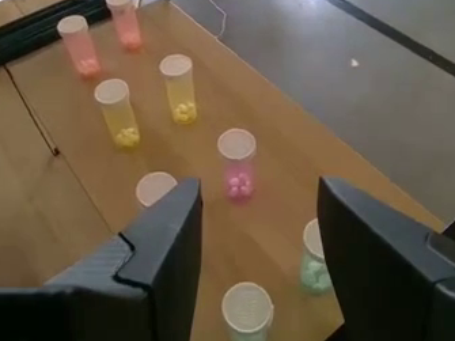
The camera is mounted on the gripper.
Suppose a calibration error shifted a marker from the white cap at (247, 306) to the pink bottle at (121, 2). In which direction is the shift, left or right?
=> left
If a laser pointer held at the white cap at (247, 306) put its dot on the pink bottle at (121, 2), in which direction across the image was it shining, left or right?
=> left
If a fog effect that thickens with distance were added to this image, which of the white cap at (247, 306) or the pink bottle at (121, 2) would stay more clearly visible?
=> the white cap
